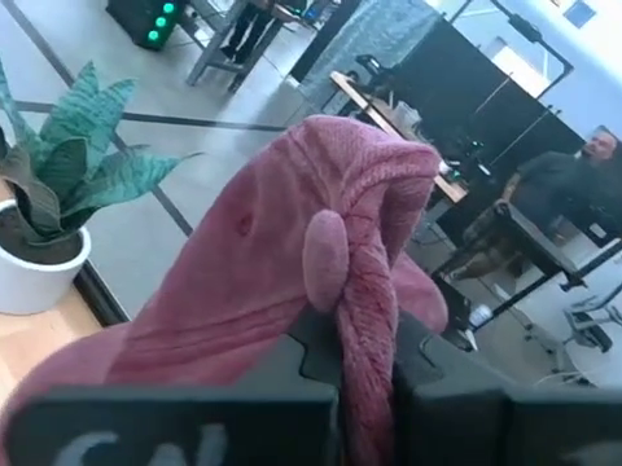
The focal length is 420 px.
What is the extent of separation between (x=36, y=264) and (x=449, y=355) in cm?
41.5

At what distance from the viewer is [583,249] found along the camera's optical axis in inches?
110.95

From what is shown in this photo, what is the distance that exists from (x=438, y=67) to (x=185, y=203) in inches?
98.69

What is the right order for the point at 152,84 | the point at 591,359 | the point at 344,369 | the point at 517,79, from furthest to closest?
the point at 591,359, the point at 517,79, the point at 152,84, the point at 344,369

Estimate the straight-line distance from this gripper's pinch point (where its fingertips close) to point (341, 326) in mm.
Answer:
32

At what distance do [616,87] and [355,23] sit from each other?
256.1cm

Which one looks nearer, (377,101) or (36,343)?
(36,343)

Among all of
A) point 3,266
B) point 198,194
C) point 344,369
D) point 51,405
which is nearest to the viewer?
point 51,405

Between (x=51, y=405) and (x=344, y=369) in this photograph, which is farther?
(x=344, y=369)

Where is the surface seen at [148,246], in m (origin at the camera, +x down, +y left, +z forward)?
(0.059, 0.705, 1.811)

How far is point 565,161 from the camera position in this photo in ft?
9.049

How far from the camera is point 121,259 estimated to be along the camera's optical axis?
65.35 inches

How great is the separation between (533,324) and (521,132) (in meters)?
2.176

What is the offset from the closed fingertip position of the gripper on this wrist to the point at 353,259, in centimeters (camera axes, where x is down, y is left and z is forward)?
(-1.4, 0.0, -2.7)

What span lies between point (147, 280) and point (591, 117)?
12.454ft

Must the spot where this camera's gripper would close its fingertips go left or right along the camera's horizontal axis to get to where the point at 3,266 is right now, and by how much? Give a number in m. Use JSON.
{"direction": "left", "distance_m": 0.284}

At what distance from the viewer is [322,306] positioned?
8.3 cm

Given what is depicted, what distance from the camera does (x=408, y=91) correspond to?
3443 millimetres

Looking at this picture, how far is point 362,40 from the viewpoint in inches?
182.96

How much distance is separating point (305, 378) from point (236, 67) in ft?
12.973

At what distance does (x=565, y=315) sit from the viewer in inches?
174.01

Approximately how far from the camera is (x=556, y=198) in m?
2.735

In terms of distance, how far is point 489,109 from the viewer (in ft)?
11.202

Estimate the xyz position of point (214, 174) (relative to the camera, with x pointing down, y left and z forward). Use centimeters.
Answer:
(-36.4, 59.9, 260.6)

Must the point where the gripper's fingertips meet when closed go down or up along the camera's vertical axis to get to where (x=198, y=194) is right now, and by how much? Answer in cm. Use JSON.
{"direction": "up", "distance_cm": 23.0}

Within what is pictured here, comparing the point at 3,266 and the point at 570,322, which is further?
the point at 570,322

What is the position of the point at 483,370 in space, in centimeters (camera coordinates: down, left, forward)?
(2.1, -2.6, 6.3)
